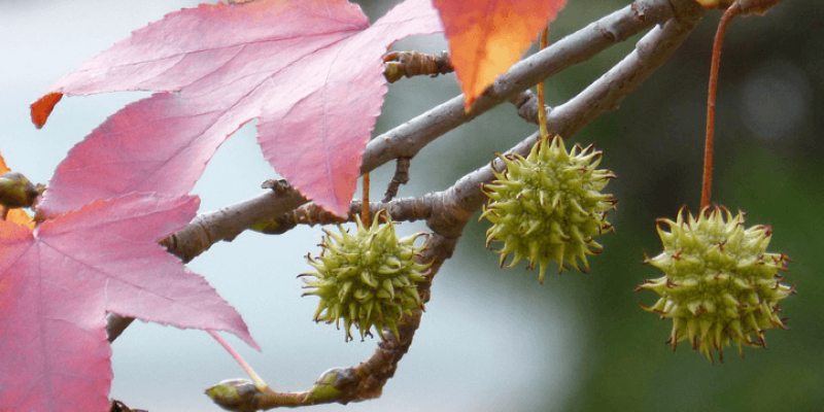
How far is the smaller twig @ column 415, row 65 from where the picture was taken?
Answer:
11.0 inches.
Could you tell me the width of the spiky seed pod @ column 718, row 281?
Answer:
1.3 inches.
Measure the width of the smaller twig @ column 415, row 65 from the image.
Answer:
0.2 inches.
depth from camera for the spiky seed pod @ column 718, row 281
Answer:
10.4 inches.
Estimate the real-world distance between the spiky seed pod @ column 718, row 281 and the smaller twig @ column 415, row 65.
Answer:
3.4 inches.
